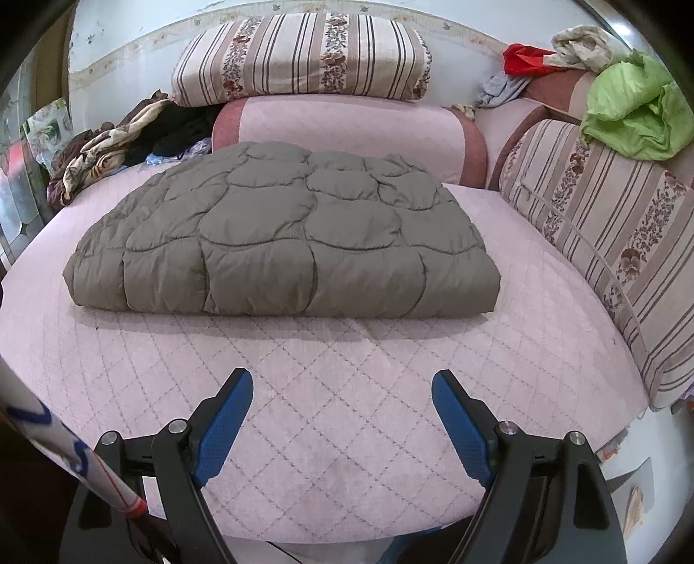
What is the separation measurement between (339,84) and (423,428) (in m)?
0.773

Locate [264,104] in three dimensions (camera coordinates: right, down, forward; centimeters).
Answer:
(-21.1, -52.2, 55.3)

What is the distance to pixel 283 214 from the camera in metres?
0.228

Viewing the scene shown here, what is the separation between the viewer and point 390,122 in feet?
1.908

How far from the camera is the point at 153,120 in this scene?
55.7 cm

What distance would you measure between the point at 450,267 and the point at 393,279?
0.200ft

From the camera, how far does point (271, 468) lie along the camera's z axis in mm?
155

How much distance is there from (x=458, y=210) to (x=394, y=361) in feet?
0.679

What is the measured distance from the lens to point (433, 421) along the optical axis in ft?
0.633

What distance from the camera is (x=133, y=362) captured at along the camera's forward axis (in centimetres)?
19.4

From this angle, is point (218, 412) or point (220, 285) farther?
point (220, 285)

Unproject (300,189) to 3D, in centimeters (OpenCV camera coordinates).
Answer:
(-4.6, -11.7, 26.5)

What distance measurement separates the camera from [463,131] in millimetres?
604

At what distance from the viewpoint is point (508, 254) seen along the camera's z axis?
16.02 inches

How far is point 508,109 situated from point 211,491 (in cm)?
105.4

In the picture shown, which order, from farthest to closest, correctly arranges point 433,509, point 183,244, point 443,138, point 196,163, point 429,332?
point 443,138 > point 196,163 > point 429,332 > point 183,244 > point 433,509

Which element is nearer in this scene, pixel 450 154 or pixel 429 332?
pixel 429 332

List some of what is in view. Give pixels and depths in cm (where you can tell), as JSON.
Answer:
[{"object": "striped cushion", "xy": [607, 226]}, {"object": "grey-brown quilted padded garment", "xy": [282, 243], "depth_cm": 21.2}, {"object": "pink quilted bed", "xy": [347, 391], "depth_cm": 20.7}, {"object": "green cloth", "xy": [633, 109]}]
